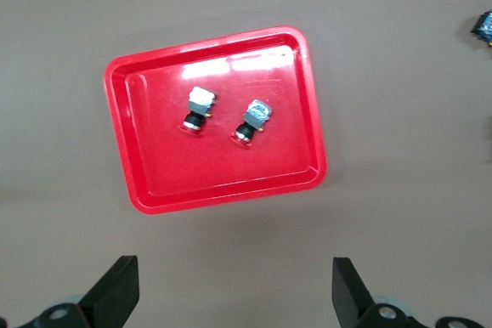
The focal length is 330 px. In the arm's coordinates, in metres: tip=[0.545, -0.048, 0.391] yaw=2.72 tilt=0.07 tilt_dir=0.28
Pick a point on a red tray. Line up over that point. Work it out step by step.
Red tray: pixel (161, 170)
Where the gripper would land: (263, 145)
Gap right in the image ≈ -0.177 m
Gap up in the image ≈ -0.040 m
Image right, in the arm's axes = (cos(yaw), sin(yaw)) = (cos(2.72), sin(2.72)) = (-0.912, 0.409)
Image up, in the arm's axes = (-sin(yaw), cos(yaw)) = (-0.409, -0.912)
Move = gap right × image right + gap up × image up = -0.177 × (-0.912, 0.409) + (-0.040) × (-0.409, -0.912) = (0.178, -0.036) m
New position = tip + move = (0.545, -0.048) + (0.178, -0.036) = (0.723, -0.084) m
Distance to move = √(0.178² + (-0.036)²) = 0.182 m
Already lined up (within 0.02 m)? 0.182 ≥ 0.02, so no
